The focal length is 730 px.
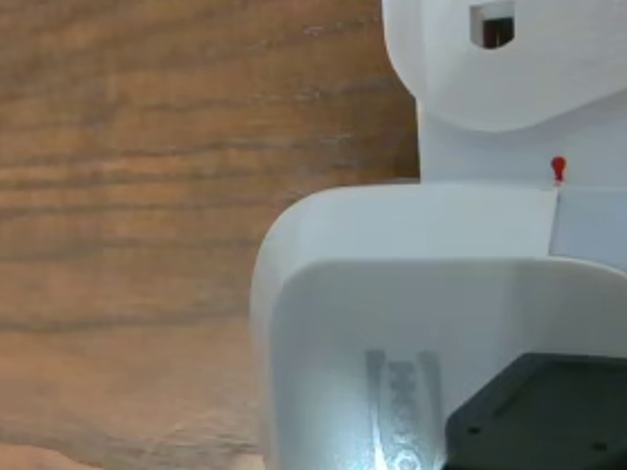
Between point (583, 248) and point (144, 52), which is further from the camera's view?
point (144, 52)

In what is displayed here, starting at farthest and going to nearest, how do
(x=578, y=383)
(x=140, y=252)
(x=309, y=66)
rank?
(x=140, y=252)
(x=309, y=66)
(x=578, y=383)

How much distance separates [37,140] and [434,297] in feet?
0.43

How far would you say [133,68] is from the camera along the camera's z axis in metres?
0.16

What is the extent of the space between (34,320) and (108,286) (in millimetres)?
26

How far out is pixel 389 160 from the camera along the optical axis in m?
0.14

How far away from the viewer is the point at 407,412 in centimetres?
7.8

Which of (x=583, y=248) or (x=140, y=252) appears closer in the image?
(x=583, y=248)

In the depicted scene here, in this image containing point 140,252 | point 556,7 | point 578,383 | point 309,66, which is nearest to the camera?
point 578,383

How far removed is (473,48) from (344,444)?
55mm

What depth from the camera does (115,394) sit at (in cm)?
17.8

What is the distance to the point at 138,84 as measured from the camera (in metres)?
0.16

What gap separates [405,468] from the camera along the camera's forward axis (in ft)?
0.26

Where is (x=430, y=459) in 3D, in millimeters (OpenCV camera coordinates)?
(13, 25, 78)

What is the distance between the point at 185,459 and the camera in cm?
17.1

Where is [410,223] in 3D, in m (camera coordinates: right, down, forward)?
(0.011, -0.001, 0.079)

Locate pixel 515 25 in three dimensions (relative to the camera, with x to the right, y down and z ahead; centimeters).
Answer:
(2.7, -2.8, 9.7)

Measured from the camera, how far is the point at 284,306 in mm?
86

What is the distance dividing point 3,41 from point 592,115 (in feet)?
0.46

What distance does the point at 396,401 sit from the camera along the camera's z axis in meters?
0.08

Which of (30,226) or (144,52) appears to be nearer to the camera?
(144,52)

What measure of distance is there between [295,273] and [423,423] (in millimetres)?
22

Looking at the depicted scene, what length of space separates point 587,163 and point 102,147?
0.367 ft
